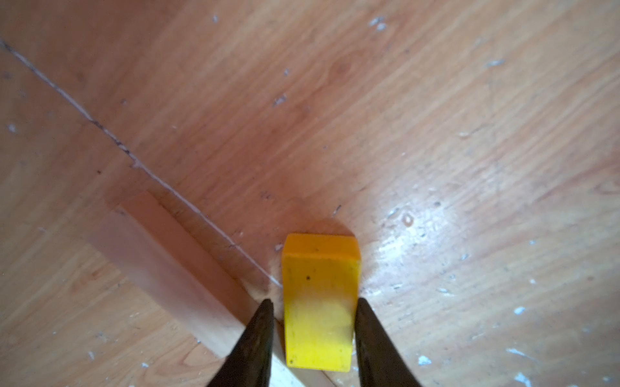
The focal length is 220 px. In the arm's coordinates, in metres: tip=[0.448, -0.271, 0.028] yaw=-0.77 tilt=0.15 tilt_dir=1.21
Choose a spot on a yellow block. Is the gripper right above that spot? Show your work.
Yellow block: at (318, 265)
Where the gripper would land: (314, 309)
Offset right in the picture ≈ 0.003 m
Offset up in the picture ≈ 0.029 m
Picture right, in the arm's axes = (cos(yaw), sin(yaw)) = (cos(-0.77), sin(-0.77)) = (0.718, -0.696)
Picture up, in the arm's axes = (-sin(yaw), cos(yaw)) = (0.696, 0.718)
Move = offset right × picture right + offset up × picture up = 0.003 × (0.718, -0.696) + 0.029 × (0.696, 0.718) = (0.022, 0.019) m
New position = tip + move = (0.448, -0.271) + (0.022, 0.019) = (0.470, -0.252) m
Distance to move = √(0.022² + 0.019²) = 0.029 m
Lined up (within 0.02 m)? 0.029 ≥ 0.02, so no
